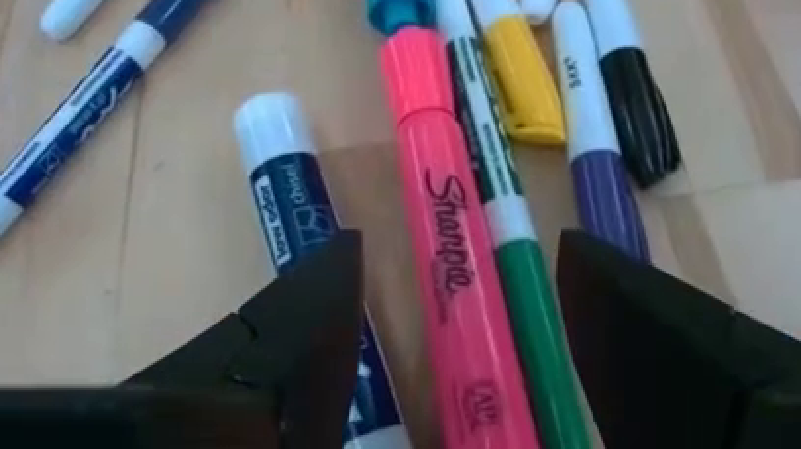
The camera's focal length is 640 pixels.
Were the photo printed and hung upside down on a wall, which of the blue-and-white marker at column 291, row 195 or the green marker at column 533, row 324 would be seen nearer the floor? Answer in JSON. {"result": "the blue-and-white marker"}
Would it be a mistake to describe the blue-and-white marker at column 291, row 195 as being to the left of the green marker at column 533, row 324 in this photo? Answer in JSON. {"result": "no"}
If the image is cropped to the columns between its left edge and the blue-and-white marker at column 291, row 195's center, is the pink Sharpie at column 454, row 214's center inside the crop? Answer in JSON. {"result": "no"}
Suppose a robot must pull the green marker at column 533, row 324, not push it, so it lines up with the image centre. Which side of the green marker at column 533, row 324 should the gripper hold, right or left? Answer in JSON. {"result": "left"}
